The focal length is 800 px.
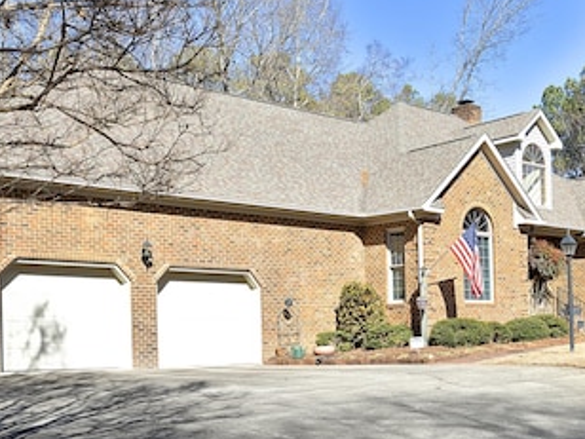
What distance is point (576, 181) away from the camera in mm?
29545

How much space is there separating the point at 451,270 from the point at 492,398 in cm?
975

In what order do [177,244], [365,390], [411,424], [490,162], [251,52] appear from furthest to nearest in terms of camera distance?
[251,52], [490,162], [177,244], [365,390], [411,424]

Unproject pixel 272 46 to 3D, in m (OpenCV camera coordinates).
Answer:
(-0.76, -7.22, 35.02)

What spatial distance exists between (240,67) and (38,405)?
84.0 feet

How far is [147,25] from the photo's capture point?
566 cm

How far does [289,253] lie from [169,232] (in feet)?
10.7

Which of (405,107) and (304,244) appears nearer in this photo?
(304,244)

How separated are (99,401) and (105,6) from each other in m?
6.94

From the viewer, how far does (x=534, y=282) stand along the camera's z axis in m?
24.1

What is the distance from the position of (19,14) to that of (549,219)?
2115cm

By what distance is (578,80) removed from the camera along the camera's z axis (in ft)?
152

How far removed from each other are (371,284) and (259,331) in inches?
143

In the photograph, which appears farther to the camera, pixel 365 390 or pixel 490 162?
pixel 490 162

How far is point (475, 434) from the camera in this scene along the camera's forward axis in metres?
8.24

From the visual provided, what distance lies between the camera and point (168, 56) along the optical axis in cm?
811

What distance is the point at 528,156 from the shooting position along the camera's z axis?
25501 millimetres

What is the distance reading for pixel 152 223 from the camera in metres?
17.4

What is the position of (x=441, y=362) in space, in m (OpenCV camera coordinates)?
(3.17, 3.02, 16.73)

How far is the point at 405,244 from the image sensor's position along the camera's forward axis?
2037 cm

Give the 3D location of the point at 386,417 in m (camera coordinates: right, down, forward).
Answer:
(1.11, 2.33, 9.27)

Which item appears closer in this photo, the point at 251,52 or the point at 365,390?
the point at 365,390

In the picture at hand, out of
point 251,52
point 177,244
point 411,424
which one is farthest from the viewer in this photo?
point 251,52
